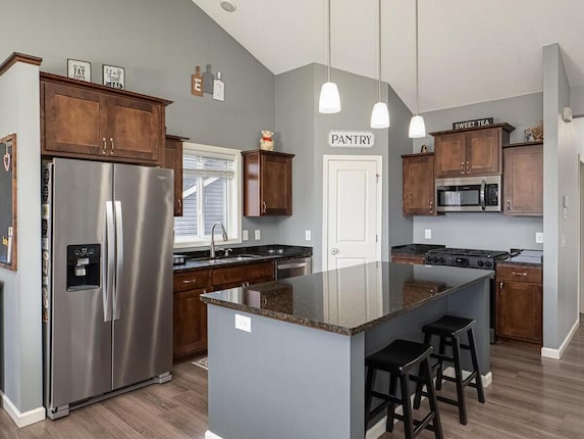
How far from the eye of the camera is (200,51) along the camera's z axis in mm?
4790

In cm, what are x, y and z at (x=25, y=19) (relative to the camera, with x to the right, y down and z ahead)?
(-223, -167, 349)

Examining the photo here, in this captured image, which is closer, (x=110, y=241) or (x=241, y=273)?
(x=110, y=241)

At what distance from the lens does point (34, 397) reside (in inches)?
115

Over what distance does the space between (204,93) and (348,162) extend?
1.94 meters

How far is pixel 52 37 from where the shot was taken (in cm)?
363

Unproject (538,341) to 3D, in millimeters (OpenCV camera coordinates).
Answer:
(2548, 1256, 4292)

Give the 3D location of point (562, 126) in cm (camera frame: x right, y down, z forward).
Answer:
(275, -95, 419)

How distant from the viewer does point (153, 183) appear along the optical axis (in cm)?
342

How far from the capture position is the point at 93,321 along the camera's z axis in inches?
122

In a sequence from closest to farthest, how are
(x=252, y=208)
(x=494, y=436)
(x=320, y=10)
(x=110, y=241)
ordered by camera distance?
(x=494, y=436) → (x=110, y=241) → (x=320, y=10) → (x=252, y=208)

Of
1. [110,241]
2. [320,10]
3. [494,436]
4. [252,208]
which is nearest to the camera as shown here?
[494,436]

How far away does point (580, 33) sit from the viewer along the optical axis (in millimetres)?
3749

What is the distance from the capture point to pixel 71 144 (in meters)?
3.11

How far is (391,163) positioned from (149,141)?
307 cm

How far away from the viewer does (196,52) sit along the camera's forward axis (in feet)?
15.6

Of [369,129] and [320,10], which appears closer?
[320,10]

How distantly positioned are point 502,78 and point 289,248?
10.6 feet

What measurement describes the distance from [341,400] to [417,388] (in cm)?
128

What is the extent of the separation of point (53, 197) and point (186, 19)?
275 cm

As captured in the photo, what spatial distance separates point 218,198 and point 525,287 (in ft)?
11.7

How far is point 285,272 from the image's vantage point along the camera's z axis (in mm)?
4925

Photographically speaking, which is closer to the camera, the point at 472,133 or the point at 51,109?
the point at 51,109
